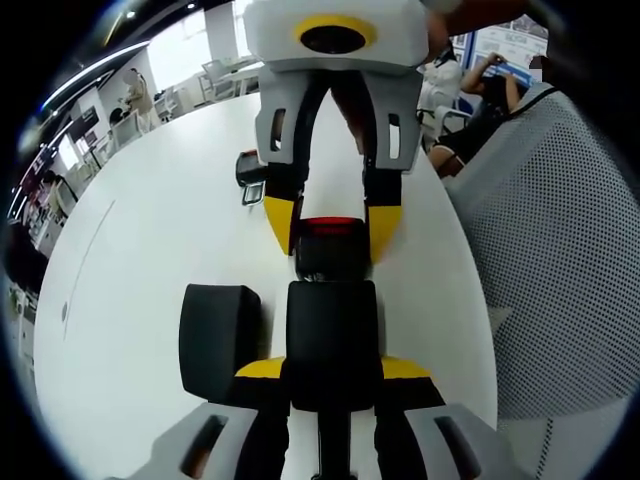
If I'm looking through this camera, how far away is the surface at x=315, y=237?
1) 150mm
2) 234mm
1) 150mm
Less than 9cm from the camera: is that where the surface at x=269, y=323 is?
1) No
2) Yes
1) No
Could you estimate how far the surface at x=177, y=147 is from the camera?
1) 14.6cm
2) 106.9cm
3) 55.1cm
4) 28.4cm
4) 28.4cm
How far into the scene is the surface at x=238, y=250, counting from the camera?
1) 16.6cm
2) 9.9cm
1) 16.6cm
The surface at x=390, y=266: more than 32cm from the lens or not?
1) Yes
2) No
2) No
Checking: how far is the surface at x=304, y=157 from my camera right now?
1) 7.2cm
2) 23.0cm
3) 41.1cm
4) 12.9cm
4) 12.9cm
